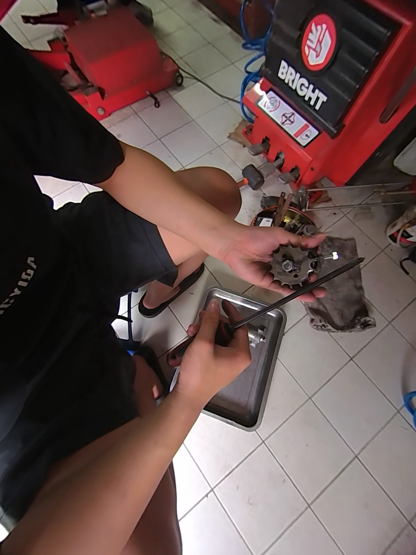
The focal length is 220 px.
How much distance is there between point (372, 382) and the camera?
72.2 centimetres

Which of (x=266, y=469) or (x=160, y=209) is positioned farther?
(x=266, y=469)

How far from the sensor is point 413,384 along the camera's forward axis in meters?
0.72

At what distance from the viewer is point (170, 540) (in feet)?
0.86

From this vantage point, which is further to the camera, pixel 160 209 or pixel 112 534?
pixel 160 209

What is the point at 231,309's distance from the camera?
0.32 metres

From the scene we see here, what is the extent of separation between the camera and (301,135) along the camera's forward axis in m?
0.69

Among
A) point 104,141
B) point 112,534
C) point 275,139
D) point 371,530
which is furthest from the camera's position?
point 275,139

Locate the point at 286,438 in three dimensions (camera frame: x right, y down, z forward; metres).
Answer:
(0.243, 0.498, 0.669)

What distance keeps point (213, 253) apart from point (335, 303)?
2.129 feet

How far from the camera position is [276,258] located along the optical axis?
0.30m

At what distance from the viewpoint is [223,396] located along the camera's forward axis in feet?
2.29

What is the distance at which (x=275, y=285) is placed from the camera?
30.5 cm

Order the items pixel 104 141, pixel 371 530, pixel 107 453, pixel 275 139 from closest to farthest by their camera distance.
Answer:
1. pixel 107 453
2. pixel 104 141
3. pixel 371 530
4. pixel 275 139

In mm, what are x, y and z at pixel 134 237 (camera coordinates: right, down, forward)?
(-130, -72, 384)

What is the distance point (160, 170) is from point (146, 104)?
990 millimetres

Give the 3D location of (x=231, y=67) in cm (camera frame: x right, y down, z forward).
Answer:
(11.8, -107.2, 110.6)

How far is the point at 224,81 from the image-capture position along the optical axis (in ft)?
3.46

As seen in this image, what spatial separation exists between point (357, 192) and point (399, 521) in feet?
3.59

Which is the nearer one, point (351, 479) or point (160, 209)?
point (160, 209)

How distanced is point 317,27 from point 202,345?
0.79m

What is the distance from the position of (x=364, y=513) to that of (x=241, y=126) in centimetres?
145.1

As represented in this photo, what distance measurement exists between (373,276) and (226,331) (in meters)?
0.80
